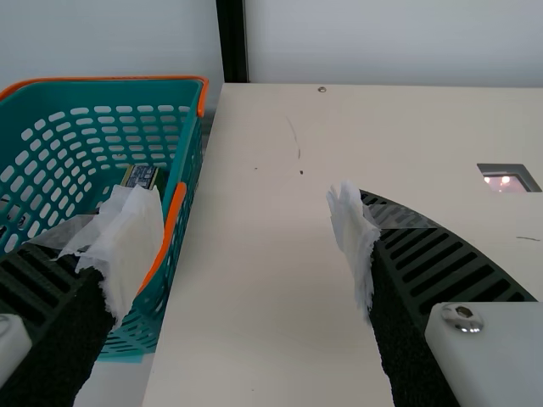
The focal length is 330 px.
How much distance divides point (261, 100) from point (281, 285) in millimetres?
326

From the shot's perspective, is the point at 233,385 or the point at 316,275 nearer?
the point at 233,385

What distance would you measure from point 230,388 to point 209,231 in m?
0.158

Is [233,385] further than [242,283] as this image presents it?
No

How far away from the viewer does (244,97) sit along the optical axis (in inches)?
21.53

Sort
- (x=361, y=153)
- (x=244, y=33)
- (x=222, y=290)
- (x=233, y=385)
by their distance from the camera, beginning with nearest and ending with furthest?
1. (x=233, y=385)
2. (x=222, y=290)
3. (x=361, y=153)
4. (x=244, y=33)

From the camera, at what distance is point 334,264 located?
339mm

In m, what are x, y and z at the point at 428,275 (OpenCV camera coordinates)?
(0.039, 0.019, 0.082)

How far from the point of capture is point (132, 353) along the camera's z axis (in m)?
0.345

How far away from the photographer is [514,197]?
1.314 feet

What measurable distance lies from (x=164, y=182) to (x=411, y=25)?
1.635 ft

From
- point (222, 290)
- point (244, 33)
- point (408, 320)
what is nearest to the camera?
point (408, 320)

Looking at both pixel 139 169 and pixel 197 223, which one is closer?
pixel 197 223

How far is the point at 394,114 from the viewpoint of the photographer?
513 millimetres

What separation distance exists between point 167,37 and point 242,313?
503 mm

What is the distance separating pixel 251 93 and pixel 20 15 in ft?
1.386

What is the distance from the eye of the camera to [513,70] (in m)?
0.593

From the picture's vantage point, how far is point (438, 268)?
0.084 meters

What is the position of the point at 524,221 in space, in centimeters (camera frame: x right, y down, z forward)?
(29.2, 2.7, 37.7)

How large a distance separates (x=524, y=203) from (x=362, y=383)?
301 millimetres

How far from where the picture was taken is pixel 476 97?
1.791ft

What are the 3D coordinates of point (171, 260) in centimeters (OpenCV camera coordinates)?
(-9.6, 6.0, 31.9)

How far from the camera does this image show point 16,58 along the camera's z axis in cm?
61.7
